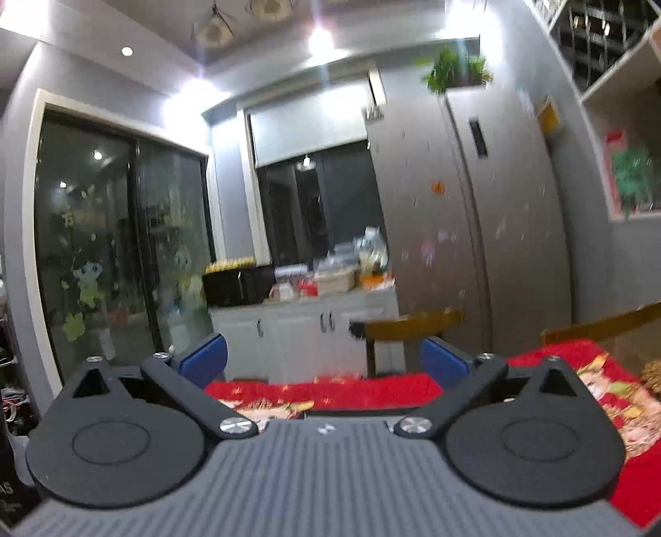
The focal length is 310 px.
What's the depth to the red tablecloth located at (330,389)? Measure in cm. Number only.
61.9
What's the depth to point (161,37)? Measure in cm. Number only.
143.0
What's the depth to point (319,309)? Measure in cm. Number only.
191.7
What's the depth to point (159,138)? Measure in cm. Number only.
188.2
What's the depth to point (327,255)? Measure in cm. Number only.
230.5
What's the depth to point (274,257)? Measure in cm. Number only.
251.5
